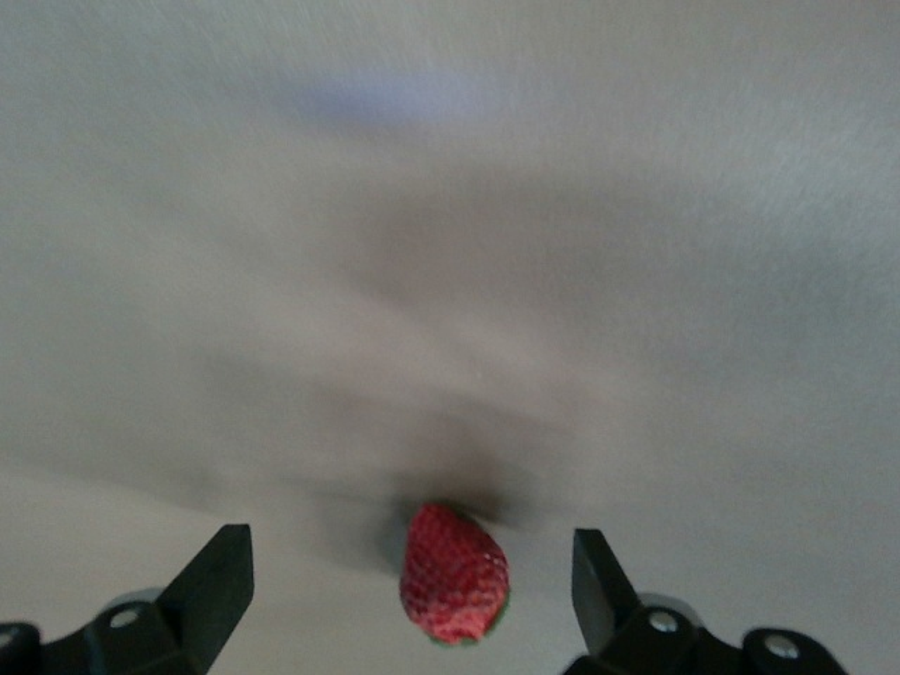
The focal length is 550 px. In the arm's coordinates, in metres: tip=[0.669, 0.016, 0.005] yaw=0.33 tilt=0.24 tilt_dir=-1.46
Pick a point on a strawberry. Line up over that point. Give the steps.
Strawberry: at (453, 574)
Spot straight below the gripper: (417, 537)
Gap right in the image ≈ 0.011 m
Gap up in the image ≈ 0.004 m
Image right, in the arm's axes = (cos(yaw), sin(yaw)) = (cos(0.33), sin(0.33)) = (0.946, 0.324)
Image up, in the arm's axes = (-sin(yaw), cos(yaw)) = (-0.324, 0.946)
Move = gap right × image right + gap up × image up = 0.011 × (0.946, 0.324) + 0.004 × (-0.324, 0.946) = (0.009, 0.007) m
Goal = tip + move = (0.669, 0.016) + (0.009, 0.007) = (0.678, 0.023) m
Distance to move = √(0.009² + 0.007²) = 0.011 m
Lined up before moving (within 0.02 m)? 0.011 < 0.02, so yes
